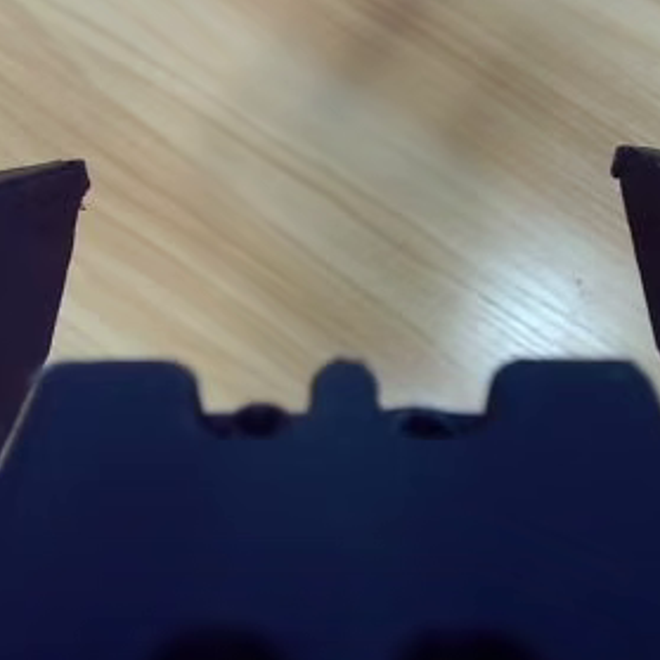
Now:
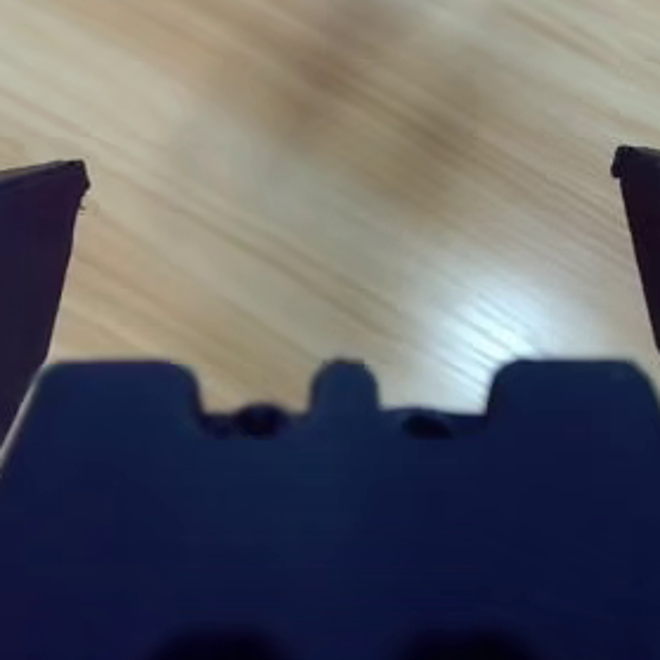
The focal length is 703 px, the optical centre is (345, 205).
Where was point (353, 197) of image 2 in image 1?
[404, 130]
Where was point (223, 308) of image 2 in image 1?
[271, 232]
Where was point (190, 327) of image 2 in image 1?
[239, 249]
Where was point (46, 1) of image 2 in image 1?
out of view
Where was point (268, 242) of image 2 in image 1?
[318, 170]
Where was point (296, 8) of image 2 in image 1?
out of view
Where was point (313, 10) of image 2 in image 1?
out of view
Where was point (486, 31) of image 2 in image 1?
out of view
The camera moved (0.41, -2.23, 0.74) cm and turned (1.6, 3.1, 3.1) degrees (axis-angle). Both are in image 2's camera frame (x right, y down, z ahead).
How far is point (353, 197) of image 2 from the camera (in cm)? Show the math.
In image 1: (404, 130)
Lens distortion: small
With the camera's turn undone = (404, 130) rotated by (-1.6, -3.1, -3.1) degrees = (362, 148)
Disparity in y = 148 − 197 = -49 px
Pixels from centre = 148 − 205 = -57 px
Depth = (focal length × move down − pixels from centre × move ahead) ÷ disparity = (703 × (-2.23) − (-57) × 0.74) ÷ (-49) = (-1567.69 − (-42.18)) ÷ (-49) = -1525.51 ÷ (-49) = 31.1 cm
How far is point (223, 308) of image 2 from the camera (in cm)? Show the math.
In image 1: (271, 232)
Lens distortion: small
With the camera's turn undone = (271, 232) rotated by (-1.6, -3.1, -3.1) degrees = (234, 257)
Disparity in y = 257 − 308 = -51 px
Pixels from centre = 257 − 205 = 52 px
Depth = (focal length × move down − pixels from centre × move ahead) ÷ disparity = (703 × (-2.23) − 52 × 0.74) ÷ (-51) = (-1567.69 − 38.48) ÷ (-51) = -1606.17 ÷ (-51) = 31.5 cm
